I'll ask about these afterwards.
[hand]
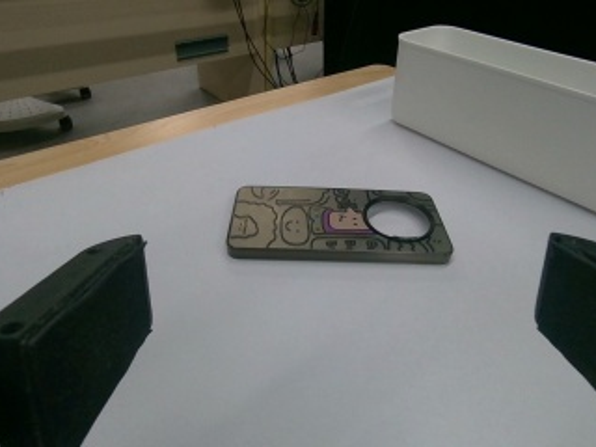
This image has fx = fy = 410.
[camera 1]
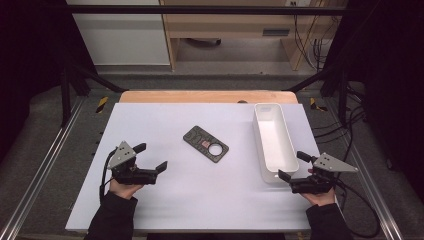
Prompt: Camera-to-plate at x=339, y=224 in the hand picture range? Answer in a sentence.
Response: Along the camera's viewing axis, the plate at x=339, y=224 in the hand picture is 30.4 centimeters out.

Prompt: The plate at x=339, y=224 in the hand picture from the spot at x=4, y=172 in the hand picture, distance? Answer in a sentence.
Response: As the crow flies, the plate at x=339, y=224 in the hand picture to the spot at x=4, y=172 in the hand picture is 33.7 centimeters.

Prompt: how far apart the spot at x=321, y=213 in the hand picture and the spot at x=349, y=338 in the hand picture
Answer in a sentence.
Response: The Euclidean distance from the spot at x=321, y=213 in the hand picture to the spot at x=349, y=338 in the hand picture measures 10.7 centimeters.

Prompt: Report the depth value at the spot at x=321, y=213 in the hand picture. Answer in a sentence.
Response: Along the camera's viewing axis, the spot at x=321, y=213 in the hand picture is 31.4 centimeters out.

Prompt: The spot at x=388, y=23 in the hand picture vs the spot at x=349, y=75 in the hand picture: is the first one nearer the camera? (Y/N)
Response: N

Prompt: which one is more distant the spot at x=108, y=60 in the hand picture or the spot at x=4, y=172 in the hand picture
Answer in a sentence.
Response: Of the spot at x=108, y=60 in the hand picture and the spot at x=4, y=172 in the hand picture, the more remote from the camera is the spot at x=108, y=60 in the hand picture.

